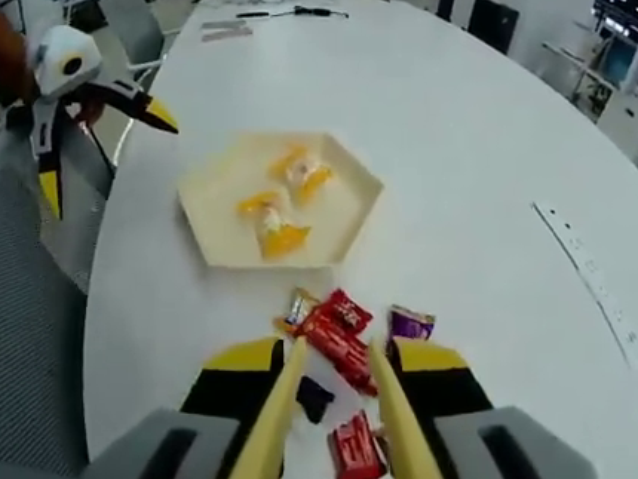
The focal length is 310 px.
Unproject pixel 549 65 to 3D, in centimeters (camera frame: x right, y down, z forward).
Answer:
(210.6, -152.7, 193.8)

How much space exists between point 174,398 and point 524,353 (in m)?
0.325

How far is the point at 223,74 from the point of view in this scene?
554 millimetres

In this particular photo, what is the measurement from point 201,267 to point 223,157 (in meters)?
0.141

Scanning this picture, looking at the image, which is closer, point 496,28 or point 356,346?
point 356,346

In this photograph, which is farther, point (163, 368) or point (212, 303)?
point (212, 303)

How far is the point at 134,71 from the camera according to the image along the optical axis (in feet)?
3.304

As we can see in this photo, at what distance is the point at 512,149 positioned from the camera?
47.3 centimetres

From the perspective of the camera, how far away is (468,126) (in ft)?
1.639

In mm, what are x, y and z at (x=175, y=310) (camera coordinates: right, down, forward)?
(-132, 68, 264)

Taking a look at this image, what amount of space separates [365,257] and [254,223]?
0.121 m

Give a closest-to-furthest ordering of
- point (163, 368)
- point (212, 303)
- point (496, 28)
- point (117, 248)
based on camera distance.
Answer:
point (163, 368), point (212, 303), point (117, 248), point (496, 28)

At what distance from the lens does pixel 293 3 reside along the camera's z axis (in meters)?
1.051

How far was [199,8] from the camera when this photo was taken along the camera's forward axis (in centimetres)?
101.0

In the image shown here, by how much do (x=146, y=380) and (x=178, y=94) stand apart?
1.623 feet

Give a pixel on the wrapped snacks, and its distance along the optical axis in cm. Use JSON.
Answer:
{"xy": [340, 331], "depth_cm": 25.3}

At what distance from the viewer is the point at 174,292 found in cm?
27.4

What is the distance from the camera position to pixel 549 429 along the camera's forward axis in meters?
0.198
